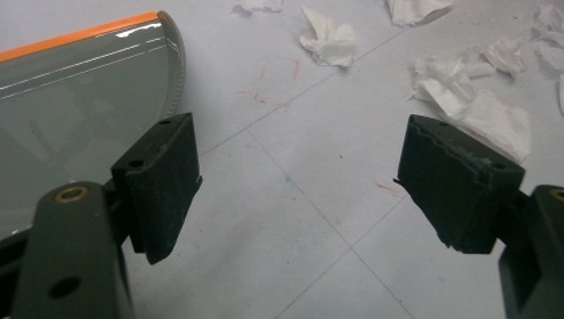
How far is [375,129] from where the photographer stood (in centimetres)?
18.6

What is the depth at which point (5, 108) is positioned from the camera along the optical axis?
6.80 inches

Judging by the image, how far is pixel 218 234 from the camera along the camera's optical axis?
0.488 ft

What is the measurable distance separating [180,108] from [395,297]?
0.162 m

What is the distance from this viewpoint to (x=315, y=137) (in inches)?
7.09

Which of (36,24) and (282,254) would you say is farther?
(36,24)

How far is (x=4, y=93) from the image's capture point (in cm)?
17.7

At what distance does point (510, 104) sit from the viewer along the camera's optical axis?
7.98 inches

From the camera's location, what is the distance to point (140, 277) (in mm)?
137

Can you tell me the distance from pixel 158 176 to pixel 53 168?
123 mm

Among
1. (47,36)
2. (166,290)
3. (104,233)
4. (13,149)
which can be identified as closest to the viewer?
(104,233)

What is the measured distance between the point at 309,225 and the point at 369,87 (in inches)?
4.29

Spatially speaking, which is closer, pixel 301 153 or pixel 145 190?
pixel 145 190

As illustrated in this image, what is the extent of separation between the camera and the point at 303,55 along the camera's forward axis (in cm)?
21.3

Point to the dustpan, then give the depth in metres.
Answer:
[72,100], 0.179 metres

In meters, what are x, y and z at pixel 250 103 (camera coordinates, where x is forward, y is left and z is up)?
(0.189, 0.021, 0.037)

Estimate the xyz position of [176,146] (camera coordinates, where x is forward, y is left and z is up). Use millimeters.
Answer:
(90, 33, 4)

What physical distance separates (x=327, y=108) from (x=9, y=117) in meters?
0.193
